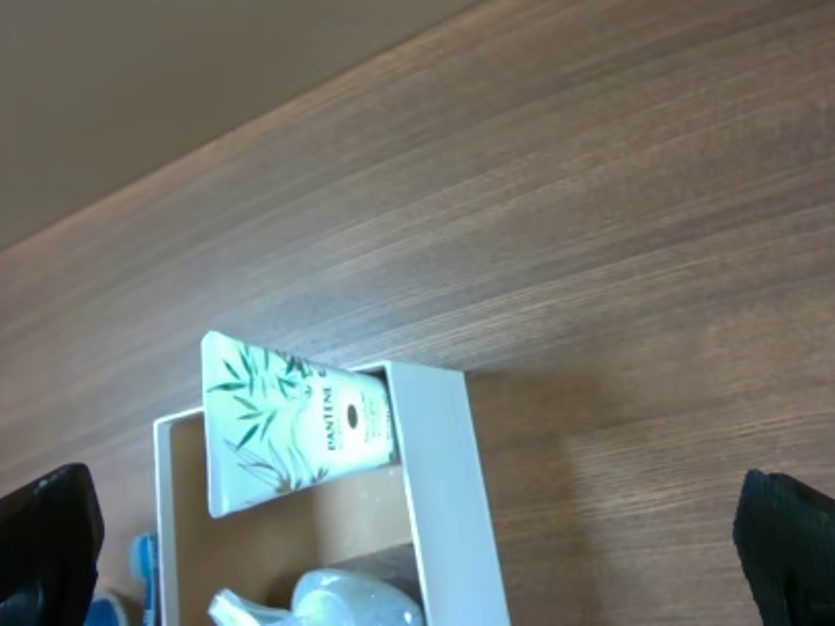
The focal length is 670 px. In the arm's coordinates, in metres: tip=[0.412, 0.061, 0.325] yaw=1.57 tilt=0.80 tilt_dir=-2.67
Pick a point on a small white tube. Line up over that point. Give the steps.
Small white tube: at (299, 414)
Going straight down, the gripper lands at: (678, 451)
Error right in the picture ≈ -0.150 m
Error up in the picture ≈ 0.018 m
Picture right, in the arm's axes = (cos(yaw), sin(yaw)) = (cos(1.57), sin(1.57)) = (0.001, 1.000)
Picture up, in the arm's axes = (-sin(yaw), cos(yaw)) = (-1.000, 0.001)
Move = error right * picture right + error up * picture up = -0.150 * (0.001, 1.000) + 0.018 * (-1.000, 0.001) = (-0.018, -0.150) m
Target = tip + move = (0.412, 0.061) + (-0.018, -0.150) = (0.394, -0.089) m
Length of the move = sqrt((-0.018)^2 + (-0.150)^2) = 0.151 m
Already lined up (within 0.02 m)? 0.151 >= 0.02, so no
